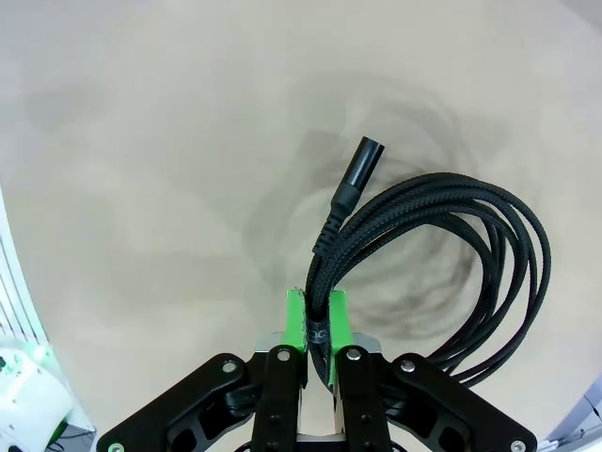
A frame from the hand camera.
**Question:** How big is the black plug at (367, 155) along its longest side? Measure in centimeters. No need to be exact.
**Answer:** 5 centimeters.

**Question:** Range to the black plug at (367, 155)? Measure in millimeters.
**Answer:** 132 millimeters.

